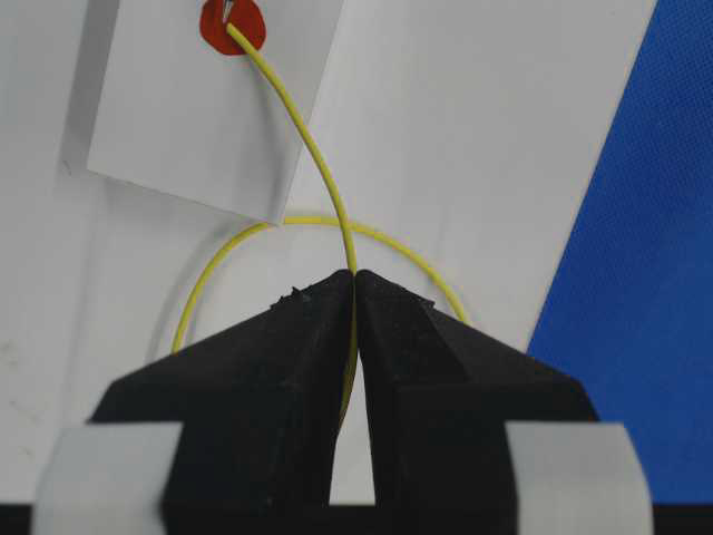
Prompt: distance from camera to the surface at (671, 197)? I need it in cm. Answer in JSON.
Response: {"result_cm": 22.6}

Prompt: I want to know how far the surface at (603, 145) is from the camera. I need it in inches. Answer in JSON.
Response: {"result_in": 8.6}

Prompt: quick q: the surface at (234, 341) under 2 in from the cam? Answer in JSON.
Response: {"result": false}

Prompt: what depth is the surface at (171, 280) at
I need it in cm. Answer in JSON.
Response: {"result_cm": 21.6}

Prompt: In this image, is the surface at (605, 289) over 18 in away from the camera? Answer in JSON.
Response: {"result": false}

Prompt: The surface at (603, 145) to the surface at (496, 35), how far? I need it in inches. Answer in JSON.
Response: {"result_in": 1.9}

